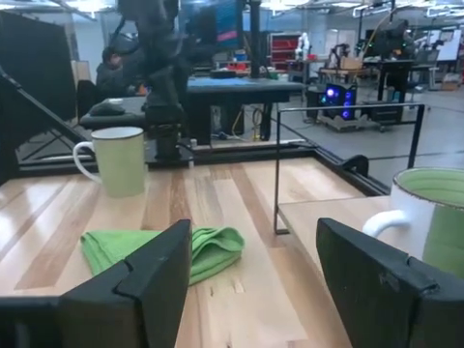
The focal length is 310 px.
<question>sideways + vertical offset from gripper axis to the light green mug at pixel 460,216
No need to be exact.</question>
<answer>Right by 14cm; down by 4cm.</answer>
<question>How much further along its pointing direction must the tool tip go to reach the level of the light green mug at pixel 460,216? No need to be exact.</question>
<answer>Approx. 9cm.</answer>
